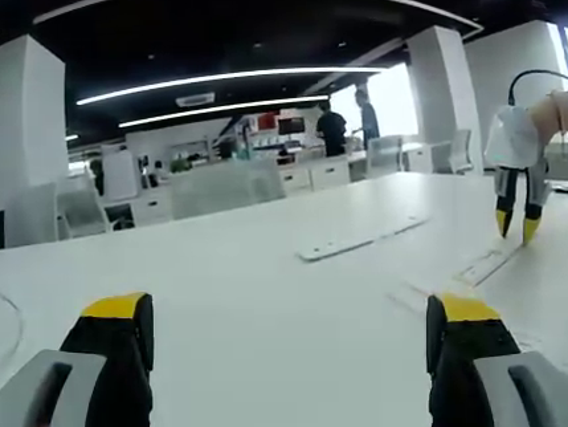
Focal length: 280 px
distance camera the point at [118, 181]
around 9 feet
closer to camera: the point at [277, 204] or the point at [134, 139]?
the point at [277, 204]
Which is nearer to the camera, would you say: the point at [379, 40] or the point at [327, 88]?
the point at [379, 40]
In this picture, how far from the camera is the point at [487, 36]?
around 11 feet
